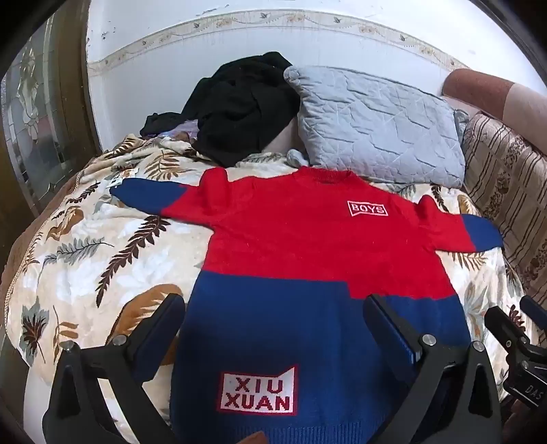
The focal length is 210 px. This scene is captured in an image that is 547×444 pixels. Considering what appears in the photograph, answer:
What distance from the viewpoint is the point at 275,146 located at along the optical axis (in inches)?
24.38

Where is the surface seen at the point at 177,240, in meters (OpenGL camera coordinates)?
(-0.160, -0.011, -0.329)

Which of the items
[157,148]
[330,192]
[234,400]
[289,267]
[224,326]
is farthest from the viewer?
[157,148]

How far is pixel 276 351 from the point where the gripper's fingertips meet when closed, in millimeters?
118

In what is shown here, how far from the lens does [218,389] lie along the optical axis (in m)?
0.16

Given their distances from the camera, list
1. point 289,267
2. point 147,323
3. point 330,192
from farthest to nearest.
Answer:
point 330,192 > point 289,267 > point 147,323

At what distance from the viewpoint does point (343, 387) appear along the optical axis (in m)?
0.17

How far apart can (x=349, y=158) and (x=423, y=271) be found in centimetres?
30.7

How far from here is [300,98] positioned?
498 mm

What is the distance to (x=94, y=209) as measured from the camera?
14.55 inches

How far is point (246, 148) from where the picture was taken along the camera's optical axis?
572 millimetres

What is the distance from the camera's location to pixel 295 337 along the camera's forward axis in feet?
0.71

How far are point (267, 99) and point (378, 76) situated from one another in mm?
364

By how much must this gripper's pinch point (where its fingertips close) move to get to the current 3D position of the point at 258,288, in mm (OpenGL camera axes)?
(-18, -36, -138)

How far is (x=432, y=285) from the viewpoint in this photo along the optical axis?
0.26 metres

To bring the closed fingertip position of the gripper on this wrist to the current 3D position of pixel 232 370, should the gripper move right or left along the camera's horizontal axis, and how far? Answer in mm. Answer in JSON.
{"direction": "left", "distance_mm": 41}

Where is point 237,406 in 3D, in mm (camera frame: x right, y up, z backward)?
(-35, -169, -152)

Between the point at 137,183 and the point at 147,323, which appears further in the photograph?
the point at 137,183

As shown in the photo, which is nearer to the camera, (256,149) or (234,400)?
(234,400)

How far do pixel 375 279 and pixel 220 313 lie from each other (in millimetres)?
223

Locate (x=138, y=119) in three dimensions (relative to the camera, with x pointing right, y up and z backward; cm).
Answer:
(-73.8, 63.3, -85.4)

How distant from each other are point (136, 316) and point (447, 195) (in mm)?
783

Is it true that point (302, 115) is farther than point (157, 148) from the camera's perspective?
No

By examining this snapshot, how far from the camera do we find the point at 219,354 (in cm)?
19.6

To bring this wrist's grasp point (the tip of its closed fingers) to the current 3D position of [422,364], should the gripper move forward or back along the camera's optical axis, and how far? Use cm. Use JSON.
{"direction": "back", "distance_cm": 8.1}

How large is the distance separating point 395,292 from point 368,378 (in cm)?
13.5

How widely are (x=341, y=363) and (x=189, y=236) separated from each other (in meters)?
0.30
